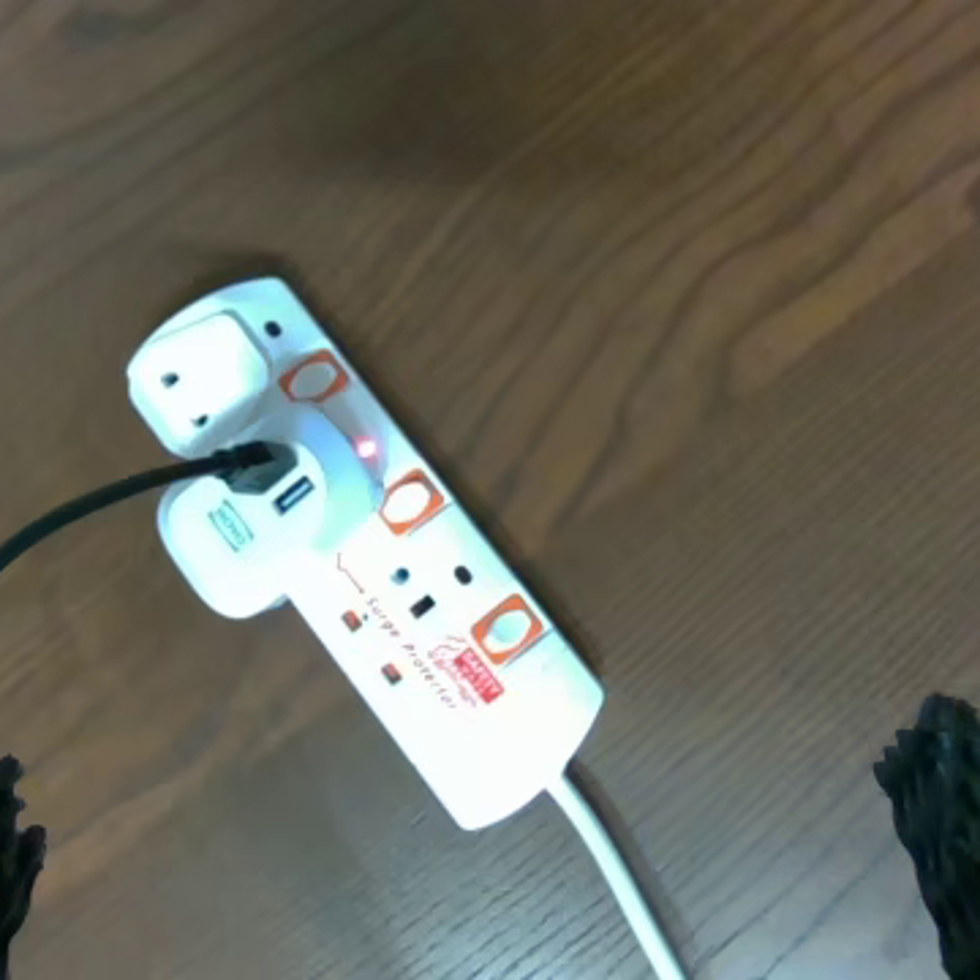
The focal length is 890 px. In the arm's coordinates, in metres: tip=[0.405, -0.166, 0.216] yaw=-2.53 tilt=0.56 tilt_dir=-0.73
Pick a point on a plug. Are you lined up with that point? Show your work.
Plug: pixel (200, 368)
Where the gripper would land: (513, 659)
Offset right in the image ≈ -0.106 m
Offset up in the image ≈ 0.099 m
Image right, in the arm's axes = (cos(yaw), sin(yaw)) = (cos(-2.53), sin(-2.53)) = (-0.819, -0.574)
Image up, in the arm's axes = (-sin(yaw), cos(yaw)) = (0.574, -0.819)
Move = offset right × image right + offset up × image up = -0.106 × (-0.819, -0.574) + 0.099 × (0.574, -0.819) = (0.144, -0.020) m
New position = tip + move = (0.405, -0.166) + (0.144, -0.020) = (0.549, -0.186) m
Length of the move = √(0.144² + (-0.020)²) = 0.145 m
Lined up (within 0.02 m)? 0.145 ≥ 0.02, so no
